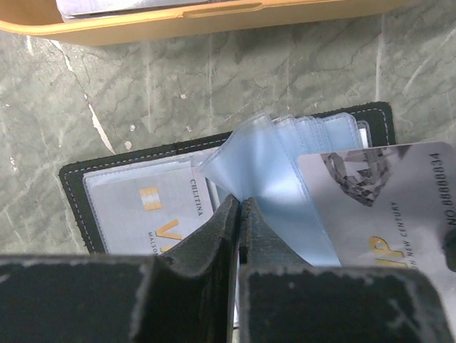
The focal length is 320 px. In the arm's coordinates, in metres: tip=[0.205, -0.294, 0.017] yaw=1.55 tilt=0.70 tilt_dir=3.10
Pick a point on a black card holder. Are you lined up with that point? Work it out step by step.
Black card holder: pixel (371, 114)
Going straight down, the gripper lands at: (242, 196)
Error right in the image: about 0.059 m
Error up in the image: about 0.041 m
Image right, in the arm's axes = (cos(yaw), sin(yaw)) = (cos(1.55), sin(1.55)) = (0.021, 1.000)
Image up, in the arm's axes = (-sin(yaw), cos(yaw)) = (-1.000, 0.021)
Move = error right * image right + error up * image up = 0.059 * (0.021, 1.000) + 0.041 * (-1.000, 0.021) = (-0.040, 0.060) m
Goal = tip + move = (0.205, -0.294) + (-0.040, 0.060) = (0.165, -0.234) m
Distance to move = sqrt((-0.040)^2 + 0.060^2) = 0.072 m
Lined up (within 0.02 m)? 0.072 >= 0.02, so no
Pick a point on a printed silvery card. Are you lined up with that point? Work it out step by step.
Printed silvery card: pixel (387, 191)
Going straight down, the gripper lands at: (242, 196)
Error right in the image: about 0.048 m
Error up in the image: about 0.018 m
Image right, in the arm's axes = (cos(yaw), sin(yaw)) = (cos(1.55), sin(1.55)) = (0.021, 1.000)
Image up, in the arm's axes = (-sin(yaw), cos(yaw)) = (-1.000, 0.021)
Move = error right * image right + error up * image up = 0.048 * (0.021, 1.000) + 0.018 * (-1.000, 0.021) = (-0.017, 0.048) m
Goal = tip + move = (0.205, -0.294) + (-0.017, 0.048) = (0.188, -0.246) m
Distance to move = sqrt((-0.017)^2 + 0.048^2) = 0.051 m
Lined up (within 0.02 m)? 0.051 >= 0.02, so no
